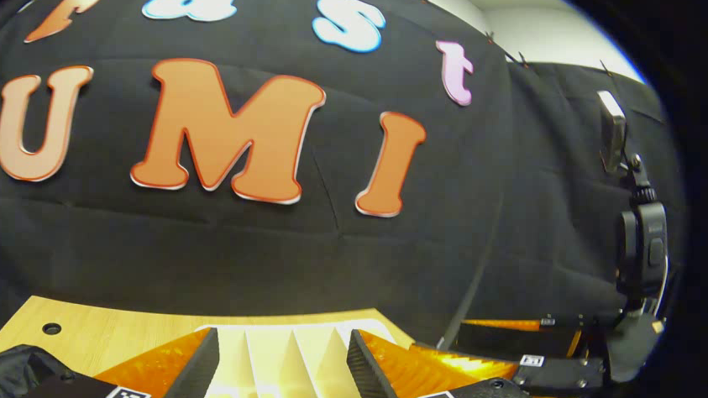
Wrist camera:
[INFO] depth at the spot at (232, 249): 559 mm
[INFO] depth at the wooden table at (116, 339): 333 mm
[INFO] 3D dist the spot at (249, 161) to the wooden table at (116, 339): 557 mm
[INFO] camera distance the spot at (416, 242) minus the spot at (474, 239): -160 mm
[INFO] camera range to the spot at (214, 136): 467 mm
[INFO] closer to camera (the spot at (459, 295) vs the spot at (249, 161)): the spot at (249, 161)
